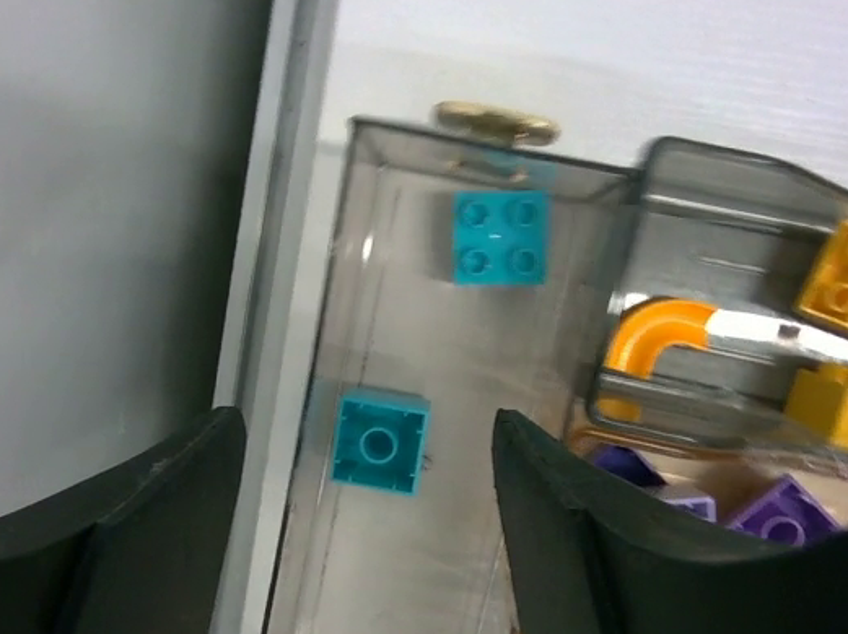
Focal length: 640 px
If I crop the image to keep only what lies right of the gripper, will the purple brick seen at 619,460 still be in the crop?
yes
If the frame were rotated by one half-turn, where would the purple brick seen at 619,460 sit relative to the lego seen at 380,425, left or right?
left
